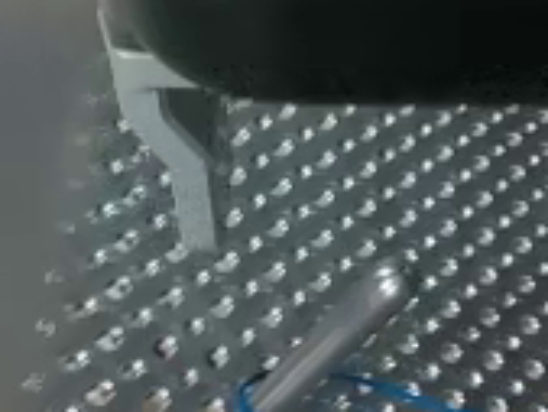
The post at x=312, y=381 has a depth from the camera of 27 cm.
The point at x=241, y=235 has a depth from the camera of 40 cm.
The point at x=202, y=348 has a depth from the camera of 37 cm.
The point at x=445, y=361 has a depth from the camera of 41 cm.
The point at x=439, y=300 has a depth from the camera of 42 cm.
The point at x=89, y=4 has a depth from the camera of 43 cm.
